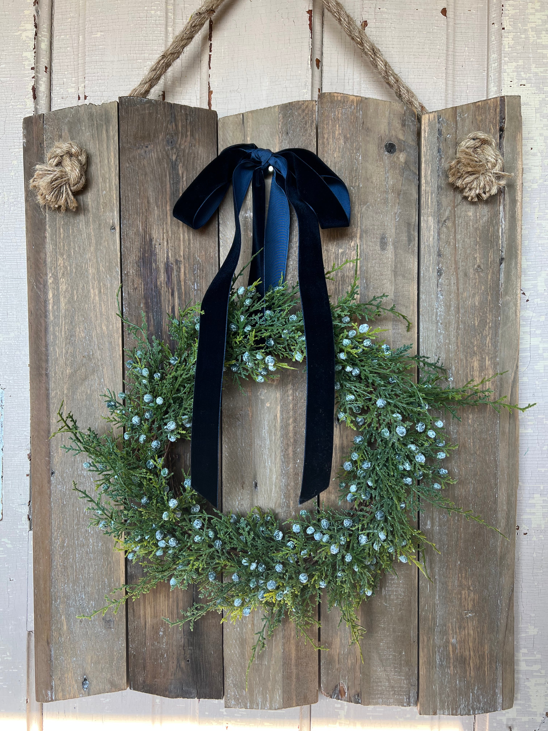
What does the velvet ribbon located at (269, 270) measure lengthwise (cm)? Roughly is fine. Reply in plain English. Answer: The physical length of the velvet ribbon located at (269, 270) comes to roughly 34 cm.
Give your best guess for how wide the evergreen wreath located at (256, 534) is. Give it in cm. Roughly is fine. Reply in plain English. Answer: For the evergreen wreath located at (256, 534), the width is 44 cm.
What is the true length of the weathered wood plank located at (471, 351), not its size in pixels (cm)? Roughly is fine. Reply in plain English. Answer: The maximum extent of the weathered wood plank located at (471, 351) is roughly 63 cm.
